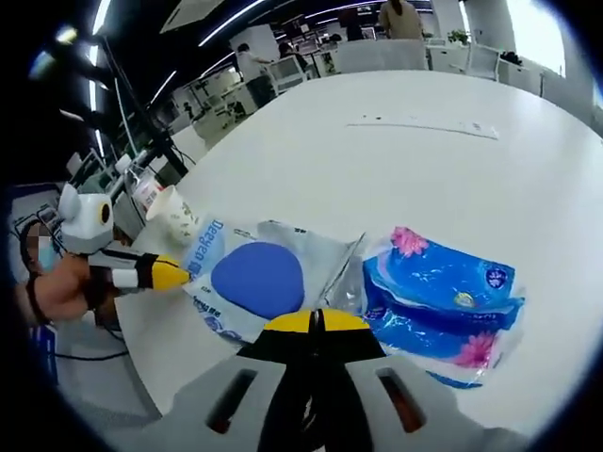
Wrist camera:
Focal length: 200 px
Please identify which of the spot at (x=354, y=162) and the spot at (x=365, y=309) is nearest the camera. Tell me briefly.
The spot at (x=365, y=309), I think.

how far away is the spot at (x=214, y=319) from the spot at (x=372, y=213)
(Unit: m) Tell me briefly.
Around 0.200 m, point to point.

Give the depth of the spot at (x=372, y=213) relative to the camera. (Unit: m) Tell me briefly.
About 0.203 m.

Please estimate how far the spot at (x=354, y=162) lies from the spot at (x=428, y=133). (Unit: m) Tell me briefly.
It comes to 0.145 m.

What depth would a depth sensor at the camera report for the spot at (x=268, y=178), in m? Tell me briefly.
The spot at (x=268, y=178) sits about 0.313 m away.

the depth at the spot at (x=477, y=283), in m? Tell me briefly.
It's 0.105 m away.

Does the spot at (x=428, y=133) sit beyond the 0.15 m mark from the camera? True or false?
True.

